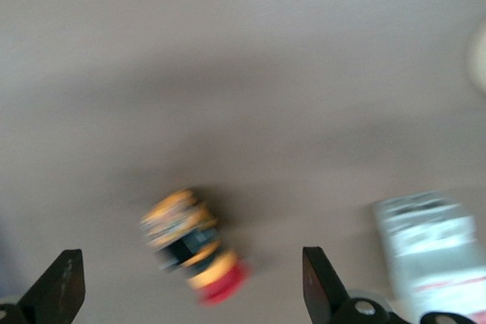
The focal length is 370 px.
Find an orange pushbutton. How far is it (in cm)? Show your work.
Position in the image: (193, 243)
Edges: (162, 200), (226, 298)
Size in the image = sqrt((226 - 162)^2 + (298 - 200)^2) = 117 px
Actual size ≈ 7.9 cm
Distance from the camera = focal length * actual size / size in the image = 370 * 7.9 / 117 = 25.0 cm
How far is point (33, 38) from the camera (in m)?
0.26
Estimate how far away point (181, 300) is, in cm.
29.7
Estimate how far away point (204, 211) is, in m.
0.27
